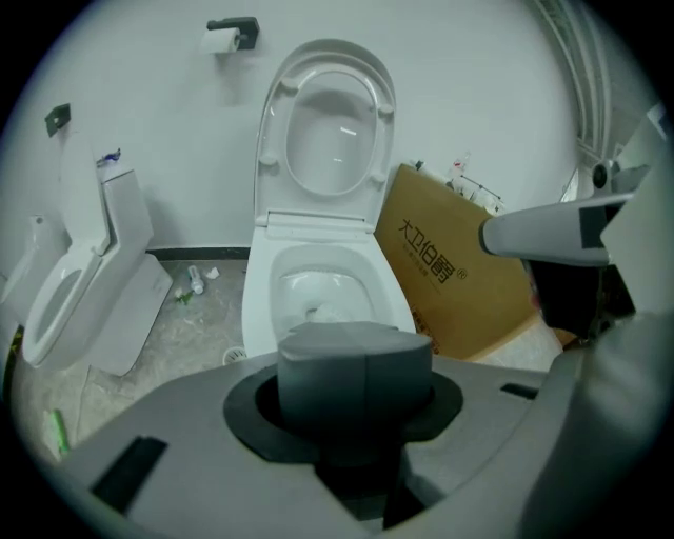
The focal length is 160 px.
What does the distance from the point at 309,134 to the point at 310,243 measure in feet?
1.031

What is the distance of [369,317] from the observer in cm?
43.4

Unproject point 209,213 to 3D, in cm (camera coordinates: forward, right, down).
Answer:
(64.2, -64.9, -27.5)

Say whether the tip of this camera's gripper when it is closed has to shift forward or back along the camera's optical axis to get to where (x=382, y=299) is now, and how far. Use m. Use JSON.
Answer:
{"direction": "forward", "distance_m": 0.256}

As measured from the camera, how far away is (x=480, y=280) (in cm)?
36.9

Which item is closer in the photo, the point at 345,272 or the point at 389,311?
the point at 389,311

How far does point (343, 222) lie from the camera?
486 millimetres

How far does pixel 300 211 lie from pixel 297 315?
327 millimetres

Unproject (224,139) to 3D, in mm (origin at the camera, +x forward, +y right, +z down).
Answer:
(451, -458, -519)

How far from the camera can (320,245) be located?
455 mm

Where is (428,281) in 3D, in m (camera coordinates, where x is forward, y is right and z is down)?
(0.565, 0.346, 0.053)

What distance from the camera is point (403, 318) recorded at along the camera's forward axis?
31.3 cm

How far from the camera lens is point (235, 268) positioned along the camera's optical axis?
82.5cm

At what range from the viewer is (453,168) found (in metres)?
0.664

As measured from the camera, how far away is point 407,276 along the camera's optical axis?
0.675 meters

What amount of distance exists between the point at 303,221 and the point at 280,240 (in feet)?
0.292

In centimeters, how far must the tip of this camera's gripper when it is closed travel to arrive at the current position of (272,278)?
28.3

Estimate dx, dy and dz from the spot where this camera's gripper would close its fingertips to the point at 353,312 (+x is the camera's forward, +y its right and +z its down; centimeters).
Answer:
(38.8, 3.9, 8.9)

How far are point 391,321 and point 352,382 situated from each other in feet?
0.945

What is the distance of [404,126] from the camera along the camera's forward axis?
0.549 meters

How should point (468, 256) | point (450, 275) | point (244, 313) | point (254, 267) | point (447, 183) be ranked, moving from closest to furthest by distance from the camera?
1. point (244, 313)
2. point (254, 267)
3. point (468, 256)
4. point (450, 275)
5. point (447, 183)

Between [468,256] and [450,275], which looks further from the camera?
[450,275]

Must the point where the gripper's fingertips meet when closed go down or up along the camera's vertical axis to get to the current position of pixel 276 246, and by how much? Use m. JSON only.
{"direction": "up", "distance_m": 0.108}

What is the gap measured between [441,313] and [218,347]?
881 millimetres

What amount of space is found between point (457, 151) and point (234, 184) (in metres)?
1.163

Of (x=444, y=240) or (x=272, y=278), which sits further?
(x=444, y=240)

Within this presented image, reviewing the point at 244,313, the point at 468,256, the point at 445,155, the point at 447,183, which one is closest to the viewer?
the point at 244,313
